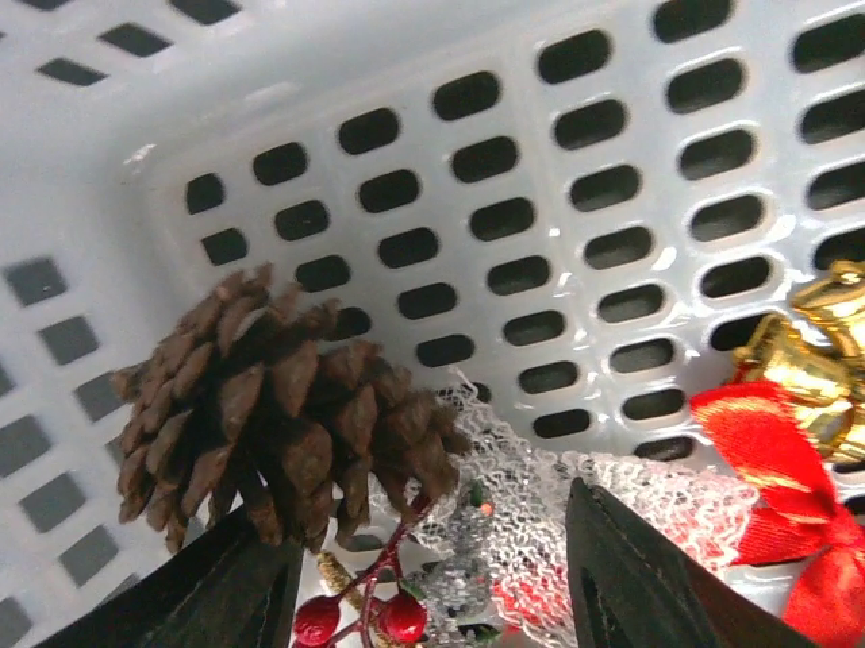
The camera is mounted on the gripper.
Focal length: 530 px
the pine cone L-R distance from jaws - 23 mm to the left
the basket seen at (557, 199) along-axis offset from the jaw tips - 9 mm
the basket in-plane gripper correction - 18 mm to the right, then 54 mm up
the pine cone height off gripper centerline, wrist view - 35 mm up
